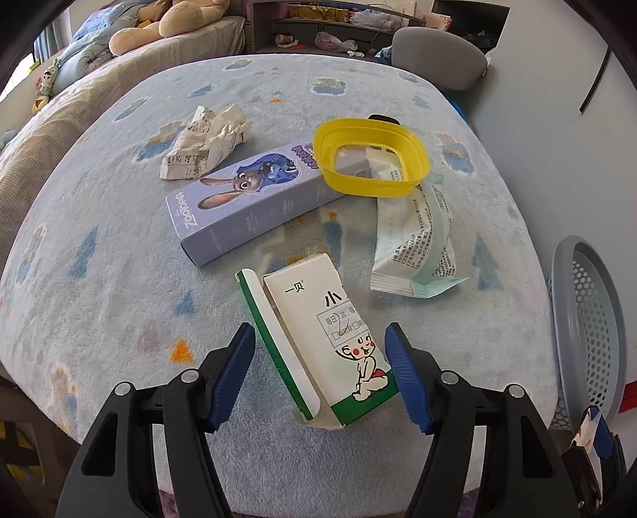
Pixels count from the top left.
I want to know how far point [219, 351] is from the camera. 9.0 cm
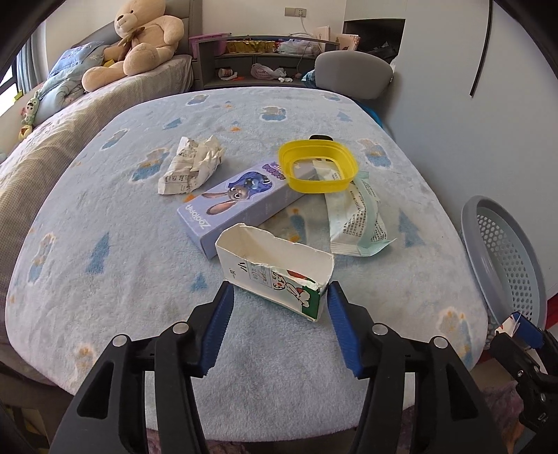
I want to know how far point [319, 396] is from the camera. 11.8 cm
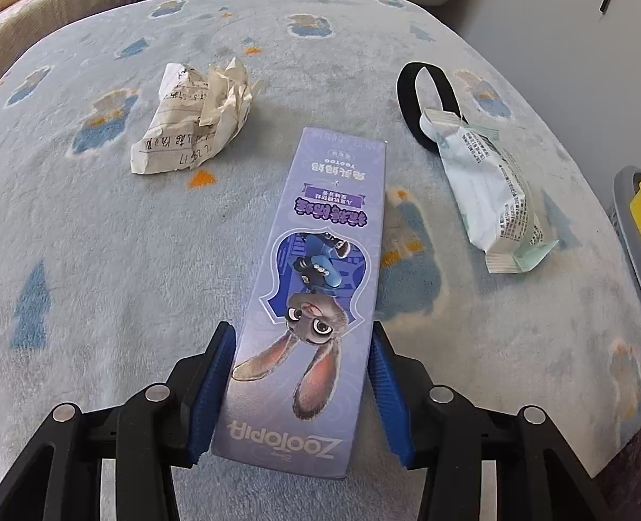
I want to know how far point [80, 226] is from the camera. 14.7 cm
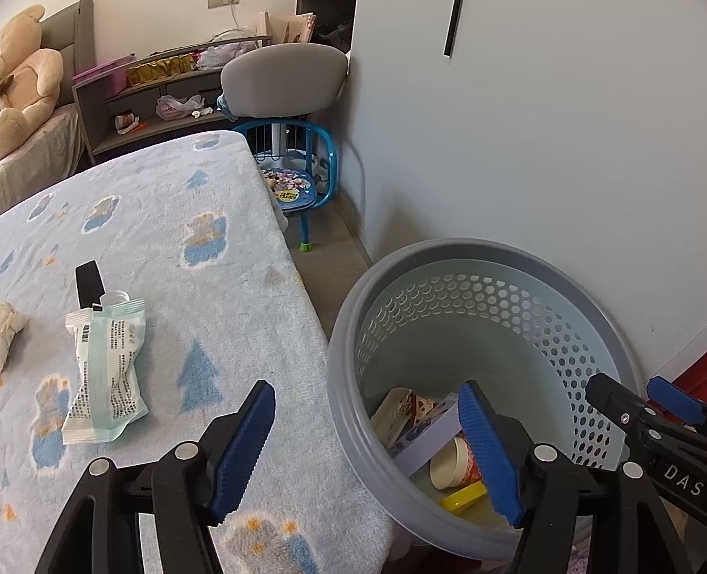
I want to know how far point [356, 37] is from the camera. 71.6 cm
